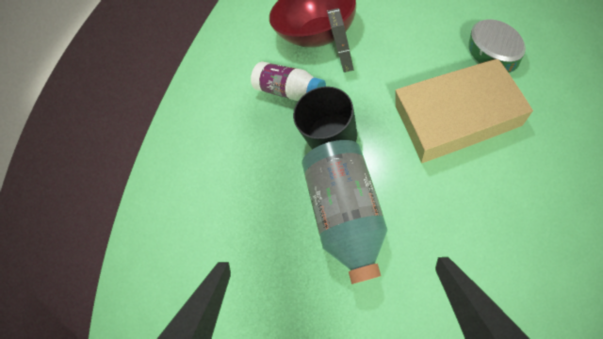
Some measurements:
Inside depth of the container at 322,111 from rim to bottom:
5.7 cm
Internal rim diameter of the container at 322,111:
6.5 cm
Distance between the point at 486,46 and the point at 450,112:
13.1 cm
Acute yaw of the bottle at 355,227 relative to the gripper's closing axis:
77°
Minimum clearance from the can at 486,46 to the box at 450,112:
0.6 cm
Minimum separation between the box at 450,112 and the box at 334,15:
8.4 cm
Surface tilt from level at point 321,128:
0°
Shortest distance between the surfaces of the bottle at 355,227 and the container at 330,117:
1.0 cm
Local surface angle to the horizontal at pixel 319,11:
45°
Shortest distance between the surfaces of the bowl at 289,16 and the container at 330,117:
9.8 cm
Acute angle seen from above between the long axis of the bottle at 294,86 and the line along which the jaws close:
28°
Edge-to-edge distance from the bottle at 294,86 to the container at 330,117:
1.4 cm
